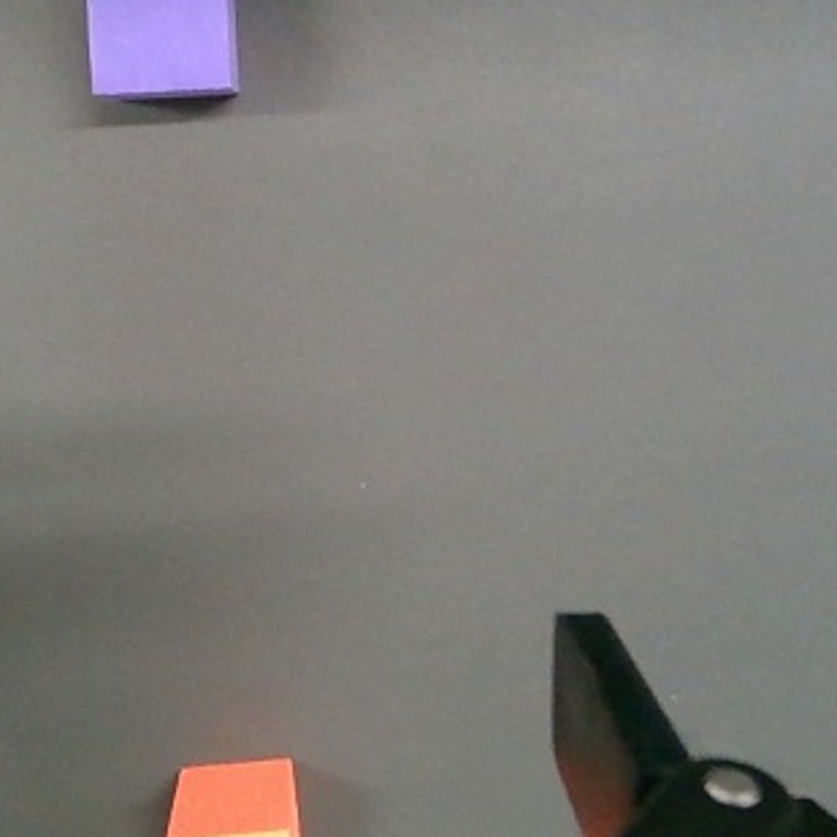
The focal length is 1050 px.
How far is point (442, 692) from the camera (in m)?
0.556
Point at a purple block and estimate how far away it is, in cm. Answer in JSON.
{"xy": [163, 31], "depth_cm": 45.3}
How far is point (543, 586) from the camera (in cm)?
54.8
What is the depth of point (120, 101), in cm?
51.9
